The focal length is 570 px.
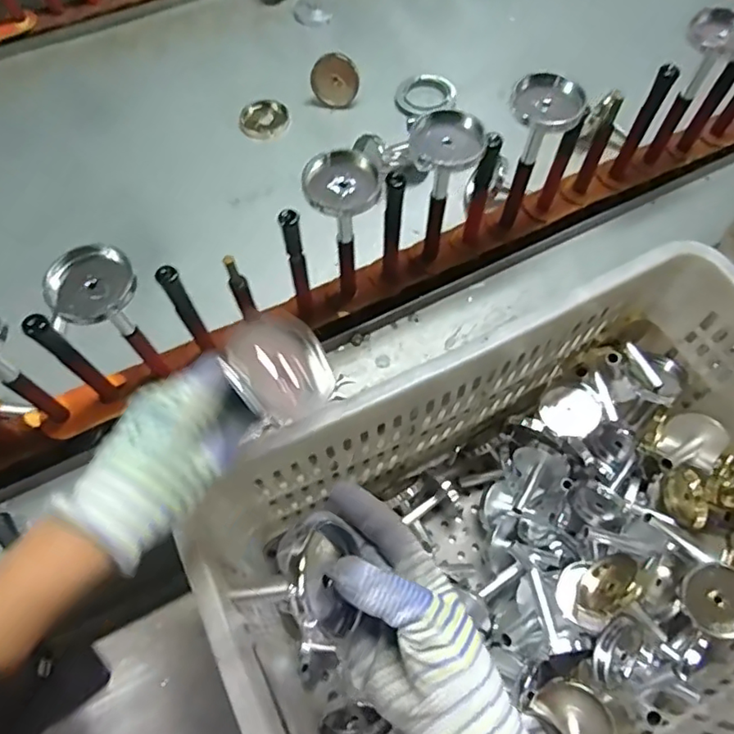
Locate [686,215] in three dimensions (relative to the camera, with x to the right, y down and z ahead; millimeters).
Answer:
(373, -177, 668)

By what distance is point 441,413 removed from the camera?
1.780 ft

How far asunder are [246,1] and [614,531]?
92.9 cm

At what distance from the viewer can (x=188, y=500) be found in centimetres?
32.7

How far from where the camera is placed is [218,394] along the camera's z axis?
1.121 ft

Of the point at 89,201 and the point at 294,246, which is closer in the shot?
the point at 294,246

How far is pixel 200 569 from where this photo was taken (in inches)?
16.07

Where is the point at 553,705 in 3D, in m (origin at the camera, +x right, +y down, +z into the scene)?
(0.150, 0.273, 0.461)

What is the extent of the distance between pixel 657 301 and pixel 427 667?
1.468 feet

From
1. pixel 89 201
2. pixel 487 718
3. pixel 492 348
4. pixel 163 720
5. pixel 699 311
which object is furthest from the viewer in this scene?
pixel 89 201

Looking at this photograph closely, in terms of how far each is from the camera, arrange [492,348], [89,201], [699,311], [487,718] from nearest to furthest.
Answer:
[487,718] → [492,348] → [699,311] → [89,201]

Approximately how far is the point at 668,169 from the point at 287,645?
2.258 feet

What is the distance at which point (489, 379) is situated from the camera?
0.533m

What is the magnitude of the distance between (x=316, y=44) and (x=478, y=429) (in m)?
0.611

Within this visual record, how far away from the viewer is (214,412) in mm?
338

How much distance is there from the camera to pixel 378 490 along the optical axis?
0.700 metres

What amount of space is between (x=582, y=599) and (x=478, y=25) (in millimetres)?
792

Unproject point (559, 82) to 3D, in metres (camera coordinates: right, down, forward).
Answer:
(0.169, -0.250, 0.502)

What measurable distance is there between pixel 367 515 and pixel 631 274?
1.066 feet

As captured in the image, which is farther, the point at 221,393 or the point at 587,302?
the point at 587,302

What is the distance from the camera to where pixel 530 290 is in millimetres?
632

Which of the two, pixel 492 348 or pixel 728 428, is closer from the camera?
pixel 492 348

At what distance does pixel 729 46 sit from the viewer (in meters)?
0.539
